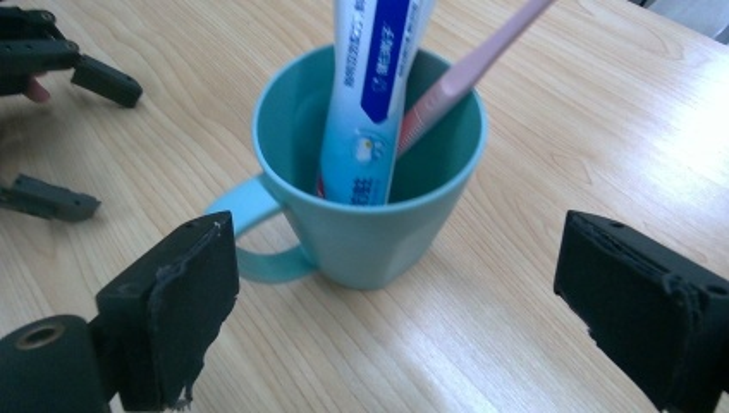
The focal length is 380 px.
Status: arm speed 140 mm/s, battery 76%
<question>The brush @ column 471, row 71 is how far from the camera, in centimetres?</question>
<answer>Approx. 13.9 cm.</answer>
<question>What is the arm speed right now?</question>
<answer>The arm speed is 140 mm/s.</answer>
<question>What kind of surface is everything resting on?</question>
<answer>A light wood-grain tabletop</answer>
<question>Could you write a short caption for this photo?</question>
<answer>A teal mug holds a toothpaste tube and a pink toothbrush.</answer>
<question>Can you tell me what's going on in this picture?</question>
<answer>A black gripper is positioned over a table around a blue-green cup with a tube and a pink-handled brush standing in it.</answer>
